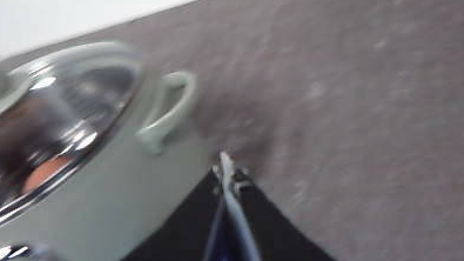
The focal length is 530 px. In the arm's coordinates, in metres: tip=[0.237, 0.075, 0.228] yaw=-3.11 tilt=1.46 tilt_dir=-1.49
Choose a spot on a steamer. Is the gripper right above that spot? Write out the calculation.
Steamer: at (78, 198)
Going straight down, the gripper lands: below the picture
Error right in the picture ~ -0.140 m
Error up in the picture ~ 0.156 m
Picture right, in the arm's axes = (cos(yaw), sin(yaw)) = (cos(-3.11), sin(-3.11)) = (-1.000, -0.032)
Picture up, in the arm's axes = (-sin(yaw), cos(yaw)) = (0.032, -1.000)
Move = error right * picture right + error up * picture up = -0.140 * (-1.000, -0.032) + 0.156 * (0.032, -1.000) = (0.145, -0.152) m
Target = tip + move = (0.237, 0.075) + (0.145, -0.152) = (0.382, -0.077) m
Distance to move = sqrt(0.145**2 + (-0.152)**2) = 0.210 m
Lined up (within 0.02 m)? 0.210 >= 0.02, so no
